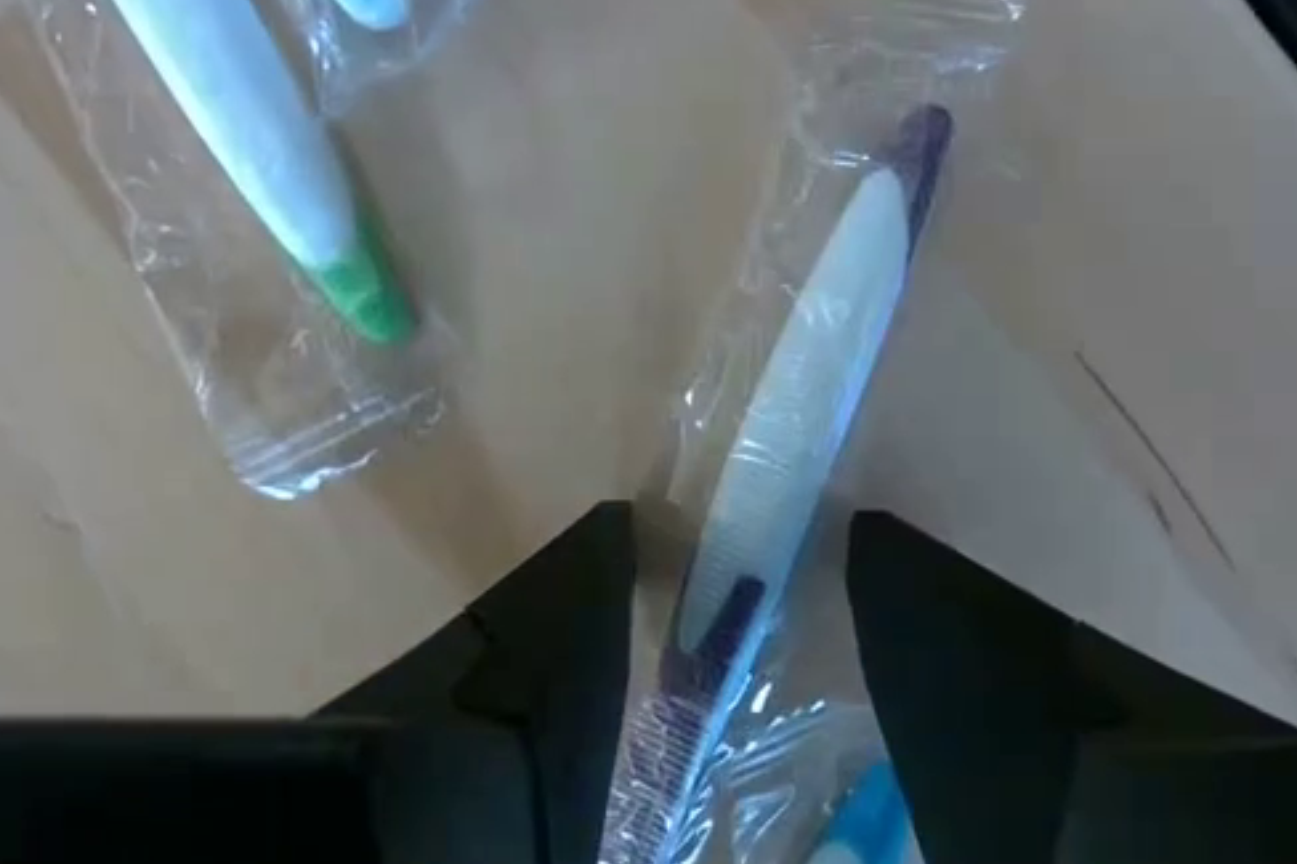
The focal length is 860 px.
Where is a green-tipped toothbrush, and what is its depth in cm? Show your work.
Pixel: (232, 123)
Opposite edges: (209, 149), (302, 93)
Size in the image = √((302 - 209)² + (149 - 93)²) = 109 px
Real size ≈ 1.2 cm
Distance from the camera = focal length · real size / size in the image = 860 · 1.2 / 109 = 9.5 cm
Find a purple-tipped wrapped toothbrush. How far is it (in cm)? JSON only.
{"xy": [798, 432], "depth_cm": 10.0}
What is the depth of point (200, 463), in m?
0.103
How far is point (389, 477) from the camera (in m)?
0.103
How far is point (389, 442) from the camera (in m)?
0.103
